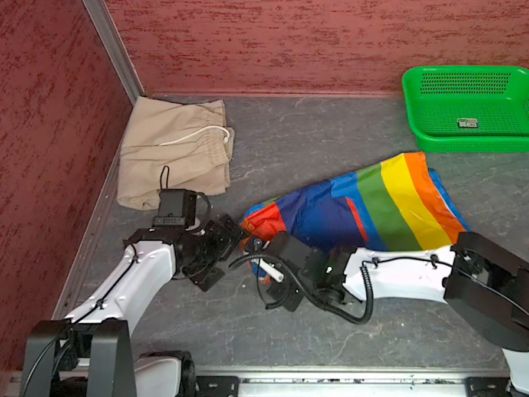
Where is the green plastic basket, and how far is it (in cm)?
(503, 110), 121.2 cm
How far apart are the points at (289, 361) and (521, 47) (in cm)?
94.7
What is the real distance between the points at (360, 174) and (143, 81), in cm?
70.0
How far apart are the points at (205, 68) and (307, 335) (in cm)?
75.1
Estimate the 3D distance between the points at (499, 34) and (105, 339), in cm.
106.9
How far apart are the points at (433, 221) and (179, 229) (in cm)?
56.3
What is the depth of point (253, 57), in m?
1.17
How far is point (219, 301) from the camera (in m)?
0.87
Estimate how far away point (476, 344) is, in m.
0.82
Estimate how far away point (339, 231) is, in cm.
94.3
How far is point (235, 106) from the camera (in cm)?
121.9
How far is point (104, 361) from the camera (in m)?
0.42
